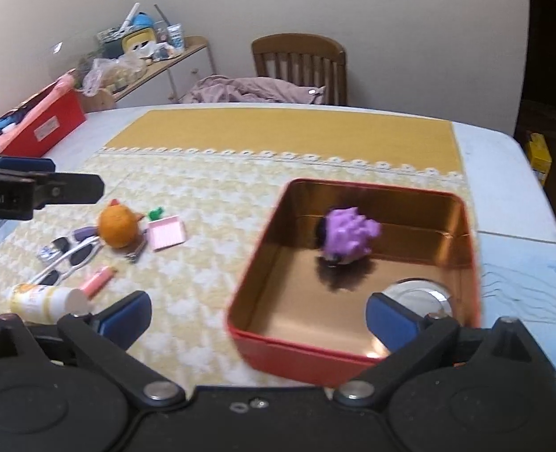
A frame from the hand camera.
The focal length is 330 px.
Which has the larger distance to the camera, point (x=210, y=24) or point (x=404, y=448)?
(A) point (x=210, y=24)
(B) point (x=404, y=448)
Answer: (A) point (x=210, y=24)
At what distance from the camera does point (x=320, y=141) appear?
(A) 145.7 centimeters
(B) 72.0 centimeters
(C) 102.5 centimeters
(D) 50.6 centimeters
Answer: (D) 50.6 centimeters
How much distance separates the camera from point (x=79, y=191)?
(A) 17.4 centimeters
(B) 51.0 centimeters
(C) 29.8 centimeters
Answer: (A) 17.4 centimeters
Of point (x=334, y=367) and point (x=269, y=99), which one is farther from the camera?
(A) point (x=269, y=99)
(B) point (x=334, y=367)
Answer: (A) point (x=269, y=99)
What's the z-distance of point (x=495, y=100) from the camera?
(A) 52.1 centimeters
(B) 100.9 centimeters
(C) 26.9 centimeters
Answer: (B) 100.9 centimeters
